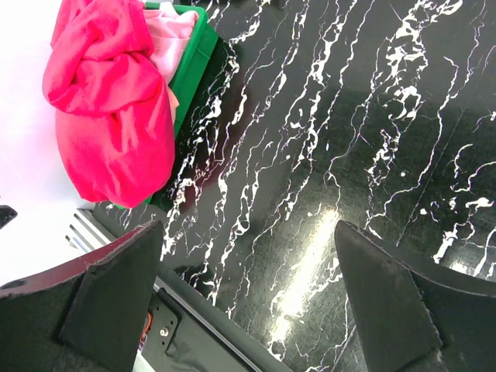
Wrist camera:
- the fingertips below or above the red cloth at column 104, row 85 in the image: below
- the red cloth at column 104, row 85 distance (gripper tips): 15.7 in
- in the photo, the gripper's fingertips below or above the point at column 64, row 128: below
